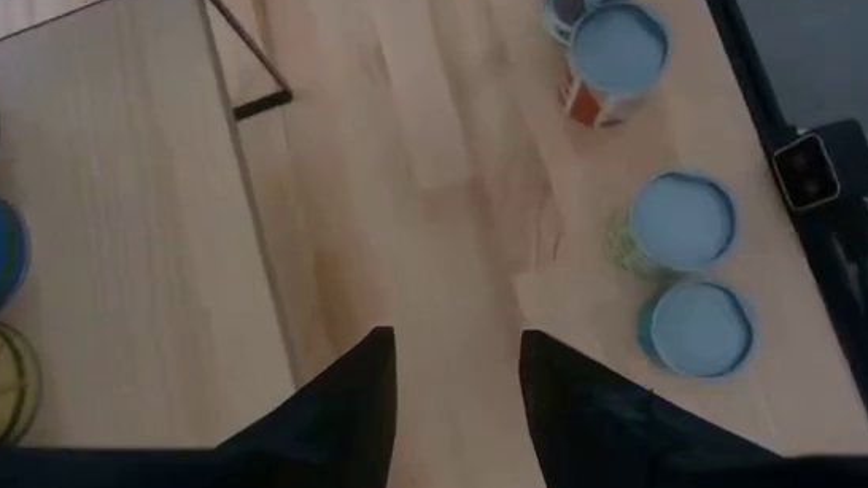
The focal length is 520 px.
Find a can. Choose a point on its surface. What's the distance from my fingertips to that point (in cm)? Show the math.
Where the fingertips would meet: pixel (469, 358), depth: about 11.0 cm
Can: pixel (617, 54), depth: about 32.9 cm
Forward = object depth - fingertip depth = 32.9 - 11.0 = 21.9 cm
Right of the fingertips: about 11.6 cm
Down from the fingertips: about -15.7 cm
Total distance = sqrt(forward^2 + right^2 + down^2) = sqrt(21.9^2 + 11.6^2 + (-15.7)^2) = 29.3 cm
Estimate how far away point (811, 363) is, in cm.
33.9
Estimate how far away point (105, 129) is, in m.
0.26
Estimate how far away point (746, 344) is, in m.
0.32
